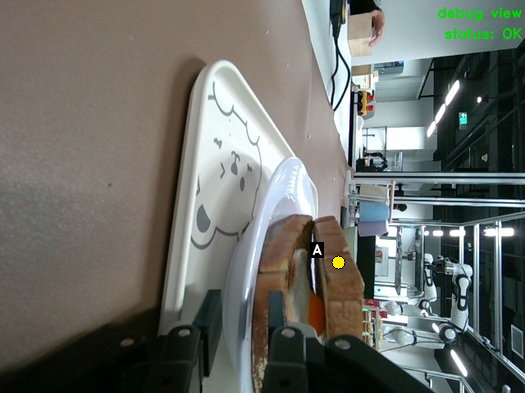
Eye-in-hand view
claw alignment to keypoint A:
right: 2 inches, up: 1 inch
